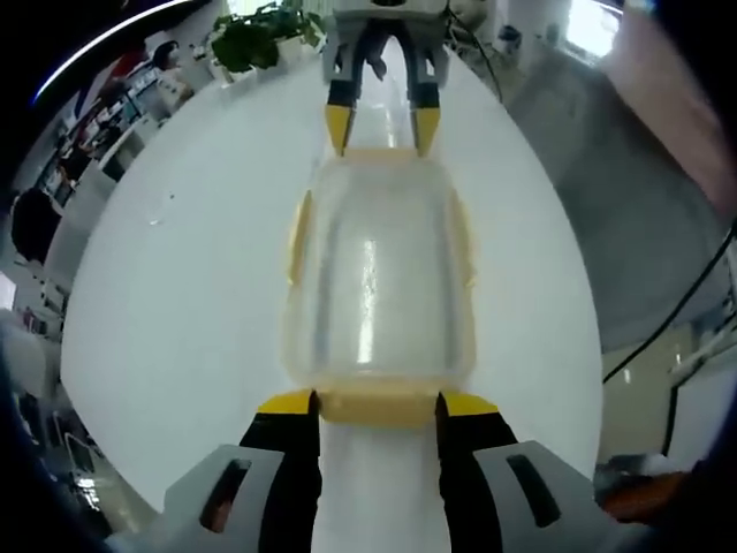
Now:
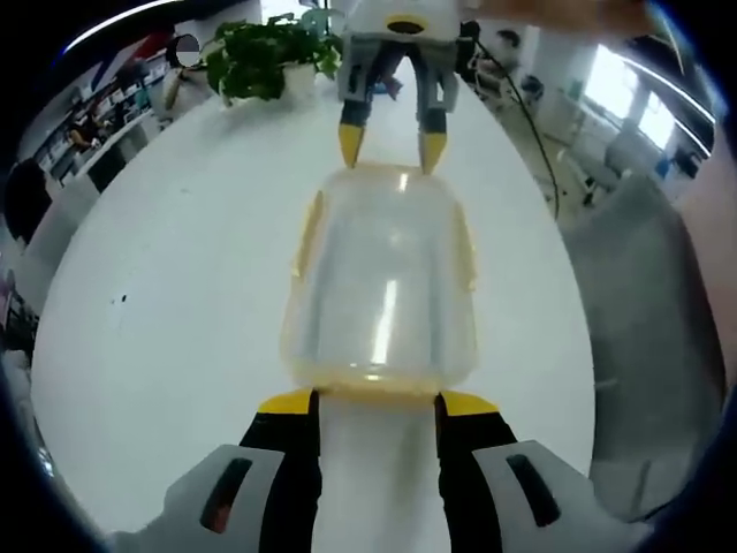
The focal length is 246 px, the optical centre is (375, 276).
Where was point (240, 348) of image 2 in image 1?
[273, 175]
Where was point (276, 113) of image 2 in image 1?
[274, 79]
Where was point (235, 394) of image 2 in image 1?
[268, 198]
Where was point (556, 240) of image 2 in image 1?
[498, 110]
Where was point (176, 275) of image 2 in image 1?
[219, 165]
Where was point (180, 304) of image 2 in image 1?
[224, 175]
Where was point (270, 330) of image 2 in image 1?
[294, 161]
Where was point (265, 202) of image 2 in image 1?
[282, 116]
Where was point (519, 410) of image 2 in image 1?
[477, 183]
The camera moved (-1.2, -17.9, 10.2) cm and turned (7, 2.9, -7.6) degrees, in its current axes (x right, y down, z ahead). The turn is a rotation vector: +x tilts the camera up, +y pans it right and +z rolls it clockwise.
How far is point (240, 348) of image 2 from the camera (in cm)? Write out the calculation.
Same point in image 1: (273, 175)
Lens distortion: too large to triangulate
Depth by eye ≈ 18.8 cm
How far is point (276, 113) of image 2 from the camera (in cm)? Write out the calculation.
Same point in image 1: (274, 79)
Lens distortion: too large to triangulate
Depth by eye ≈ 47.1 cm
